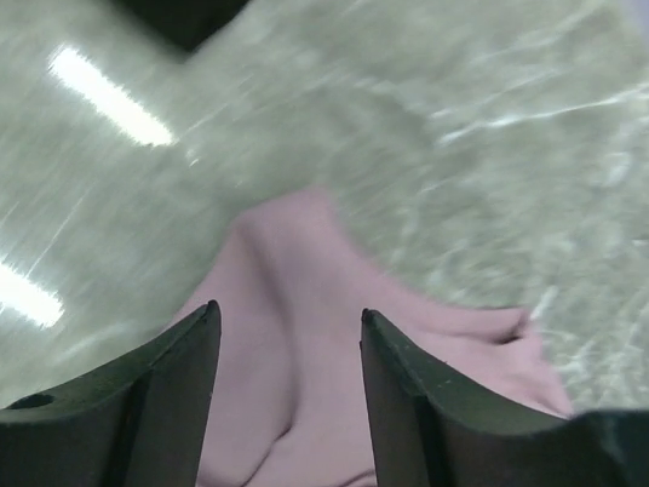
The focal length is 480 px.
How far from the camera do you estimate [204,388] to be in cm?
12.8

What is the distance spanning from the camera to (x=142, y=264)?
9.81 inches

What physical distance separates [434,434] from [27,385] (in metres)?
0.248

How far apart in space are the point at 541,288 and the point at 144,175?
27.6 cm

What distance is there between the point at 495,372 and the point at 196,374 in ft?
0.906

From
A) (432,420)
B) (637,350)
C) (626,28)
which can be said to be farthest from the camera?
(637,350)

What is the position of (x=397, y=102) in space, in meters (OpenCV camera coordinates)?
(0.043, -0.083, 0.284)

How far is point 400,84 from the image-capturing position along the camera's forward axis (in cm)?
28.3

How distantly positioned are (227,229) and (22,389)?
0.446 feet

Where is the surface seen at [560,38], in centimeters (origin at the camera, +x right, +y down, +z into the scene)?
(15.2, -13.3, 31.5)

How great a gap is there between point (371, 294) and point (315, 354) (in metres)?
0.051

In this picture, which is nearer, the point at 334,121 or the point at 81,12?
the point at 81,12

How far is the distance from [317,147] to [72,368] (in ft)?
0.593

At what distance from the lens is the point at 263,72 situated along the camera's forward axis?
256 mm

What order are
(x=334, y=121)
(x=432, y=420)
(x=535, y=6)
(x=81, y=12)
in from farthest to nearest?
(x=535, y=6) → (x=334, y=121) → (x=81, y=12) → (x=432, y=420)

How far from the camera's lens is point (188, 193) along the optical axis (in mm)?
252

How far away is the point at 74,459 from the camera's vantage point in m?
0.059

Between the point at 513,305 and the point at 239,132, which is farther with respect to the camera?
the point at 513,305

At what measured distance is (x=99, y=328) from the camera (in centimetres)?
24.7

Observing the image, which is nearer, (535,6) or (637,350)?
(535,6)

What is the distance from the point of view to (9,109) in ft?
0.719

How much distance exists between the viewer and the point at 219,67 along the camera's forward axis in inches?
9.76

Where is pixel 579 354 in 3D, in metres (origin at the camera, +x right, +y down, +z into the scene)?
(0.195, 0.085, 0.365)
